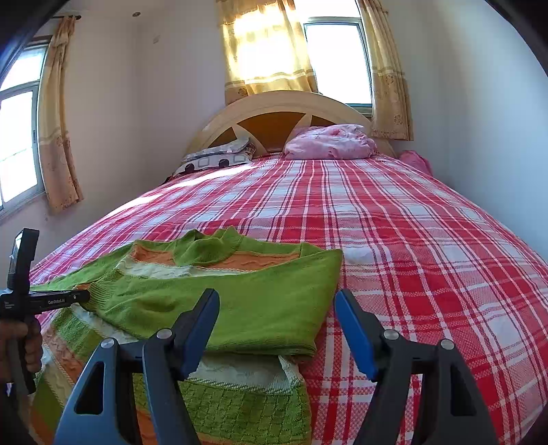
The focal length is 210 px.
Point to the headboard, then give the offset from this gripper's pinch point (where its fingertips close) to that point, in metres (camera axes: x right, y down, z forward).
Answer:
(274, 113), offset (-0.011, -1.030, 1.363)

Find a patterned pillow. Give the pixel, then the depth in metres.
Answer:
(219, 157), 1.434 metres

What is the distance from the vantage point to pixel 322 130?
126.2 centimetres

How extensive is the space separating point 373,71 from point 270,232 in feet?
5.54

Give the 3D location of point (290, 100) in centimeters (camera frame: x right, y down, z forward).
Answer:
(11.5, -107.5, 141.5)

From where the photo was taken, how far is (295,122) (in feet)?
4.91

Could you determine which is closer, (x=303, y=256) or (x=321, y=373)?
(x=321, y=373)

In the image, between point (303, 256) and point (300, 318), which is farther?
point (303, 256)

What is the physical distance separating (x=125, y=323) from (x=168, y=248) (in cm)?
21.1

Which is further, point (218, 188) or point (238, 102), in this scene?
point (238, 102)

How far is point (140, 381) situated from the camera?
0.13 metres

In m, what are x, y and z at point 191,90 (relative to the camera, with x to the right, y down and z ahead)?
(-0.808, -1.402, 1.537)

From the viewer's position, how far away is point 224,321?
0.609ft

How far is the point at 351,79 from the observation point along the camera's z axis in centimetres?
132.8

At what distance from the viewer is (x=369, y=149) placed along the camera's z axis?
1.08 meters

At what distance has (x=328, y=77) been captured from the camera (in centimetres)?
136.0

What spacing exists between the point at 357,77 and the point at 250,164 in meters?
1.23

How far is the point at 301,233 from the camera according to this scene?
0.37m

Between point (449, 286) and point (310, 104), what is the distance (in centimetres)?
163.1
